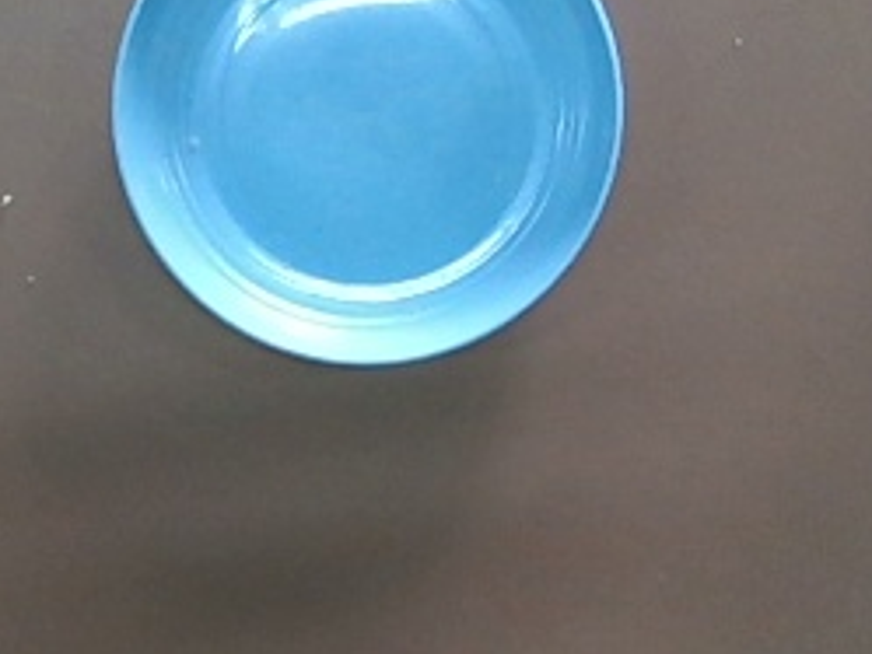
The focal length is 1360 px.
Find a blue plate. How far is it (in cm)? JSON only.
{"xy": [365, 92], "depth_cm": 54.3}
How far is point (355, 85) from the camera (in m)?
0.542
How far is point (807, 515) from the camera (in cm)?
58.7
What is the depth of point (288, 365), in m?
0.569
